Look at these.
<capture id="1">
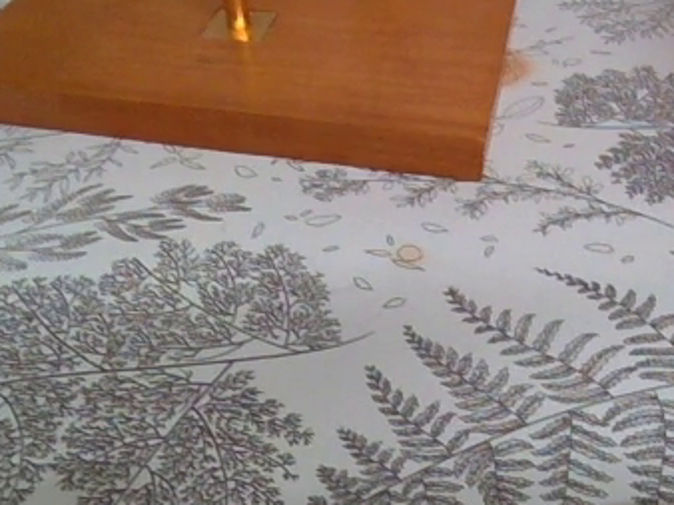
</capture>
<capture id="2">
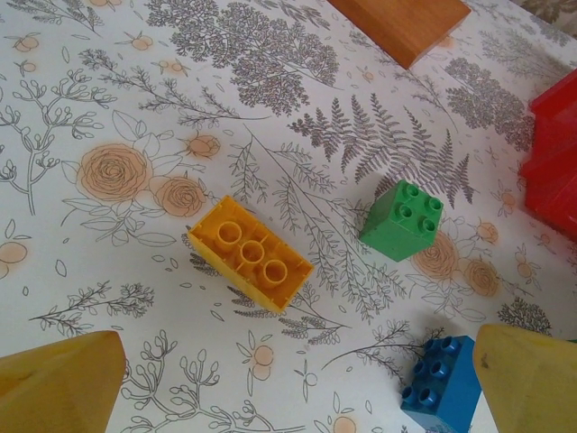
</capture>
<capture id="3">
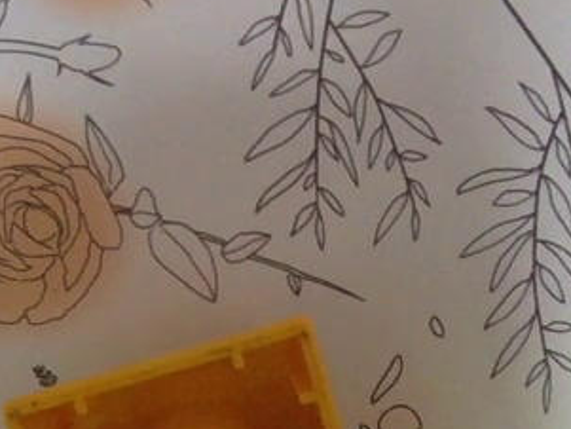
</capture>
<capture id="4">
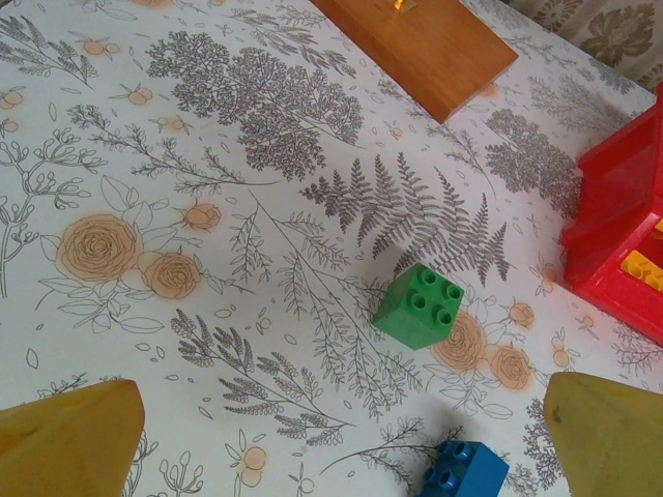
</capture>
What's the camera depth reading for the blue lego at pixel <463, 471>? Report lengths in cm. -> 19.6 centimeters
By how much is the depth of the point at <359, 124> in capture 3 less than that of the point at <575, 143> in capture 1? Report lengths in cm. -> 18.6 centimeters
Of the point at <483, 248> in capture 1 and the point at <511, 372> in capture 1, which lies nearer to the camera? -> the point at <511, 372> in capture 1
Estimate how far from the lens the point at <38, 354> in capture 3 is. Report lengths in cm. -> 9.2 centimeters
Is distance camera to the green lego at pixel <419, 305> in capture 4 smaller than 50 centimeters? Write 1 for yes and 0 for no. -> 1
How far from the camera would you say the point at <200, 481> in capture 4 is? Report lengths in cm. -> 18.8 centimeters
